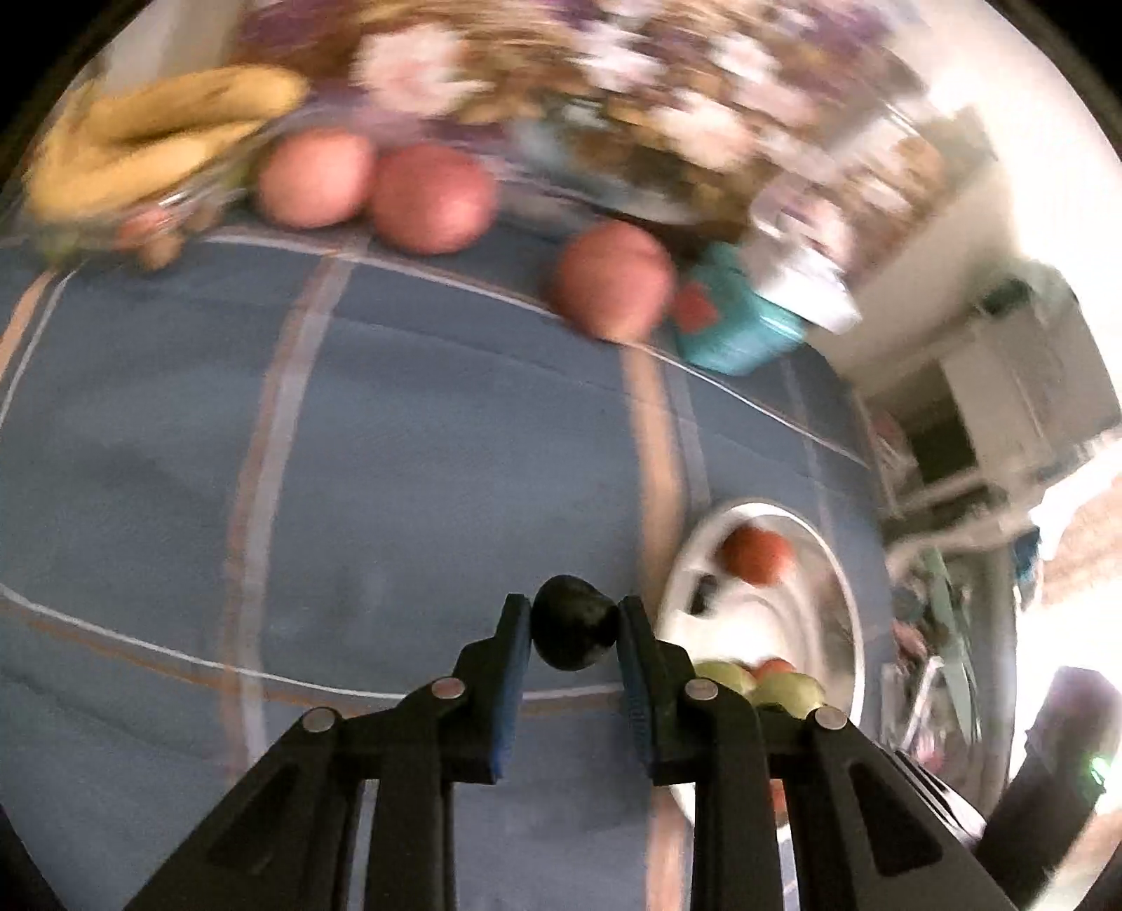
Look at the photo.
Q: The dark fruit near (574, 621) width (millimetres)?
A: 26 mm
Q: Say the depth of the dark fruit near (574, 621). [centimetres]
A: 11.7 cm
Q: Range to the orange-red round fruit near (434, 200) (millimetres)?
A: 186 mm
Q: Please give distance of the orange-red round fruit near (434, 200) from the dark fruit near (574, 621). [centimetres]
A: 21.9 cm
